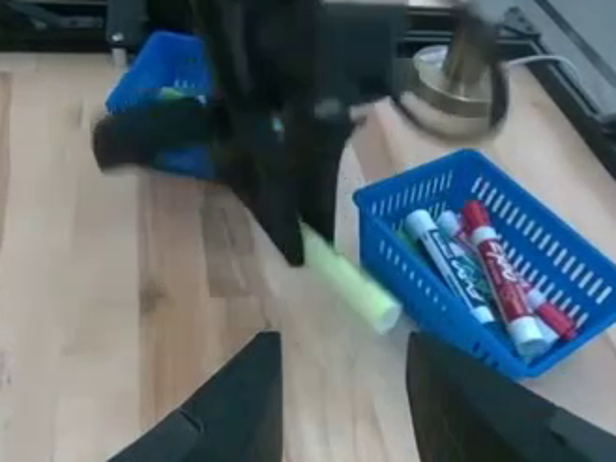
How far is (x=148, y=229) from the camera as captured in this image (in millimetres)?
415

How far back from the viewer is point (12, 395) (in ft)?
1.042

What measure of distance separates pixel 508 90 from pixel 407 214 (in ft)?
0.809

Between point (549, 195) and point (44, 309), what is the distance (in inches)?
15.54

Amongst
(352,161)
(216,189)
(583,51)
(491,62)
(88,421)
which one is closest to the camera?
(88,421)

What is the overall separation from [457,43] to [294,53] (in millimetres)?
318

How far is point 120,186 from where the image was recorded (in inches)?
17.31

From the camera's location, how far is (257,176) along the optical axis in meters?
0.316

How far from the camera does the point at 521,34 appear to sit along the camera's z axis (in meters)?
0.656

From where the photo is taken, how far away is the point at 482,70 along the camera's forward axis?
571 millimetres

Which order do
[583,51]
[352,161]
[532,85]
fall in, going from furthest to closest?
[583,51]
[532,85]
[352,161]

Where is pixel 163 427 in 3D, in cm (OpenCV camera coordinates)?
(-1.7, 2.3, 6.9)

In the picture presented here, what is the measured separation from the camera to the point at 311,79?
29.3cm

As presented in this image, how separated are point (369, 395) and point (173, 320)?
126mm

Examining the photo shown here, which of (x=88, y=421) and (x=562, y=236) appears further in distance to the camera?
(x=562, y=236)

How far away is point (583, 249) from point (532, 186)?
0.140m

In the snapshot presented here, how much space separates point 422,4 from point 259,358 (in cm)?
67.0

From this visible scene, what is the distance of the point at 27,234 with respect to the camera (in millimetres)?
396

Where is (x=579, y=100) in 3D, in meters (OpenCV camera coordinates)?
(0.255, -0.123, 0.582)

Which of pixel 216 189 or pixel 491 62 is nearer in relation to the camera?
pixel 216 189

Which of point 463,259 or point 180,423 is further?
point 463,259

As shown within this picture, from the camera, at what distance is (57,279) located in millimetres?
374

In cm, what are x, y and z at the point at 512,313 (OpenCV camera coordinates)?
(12.1, 4.9, 36.4)
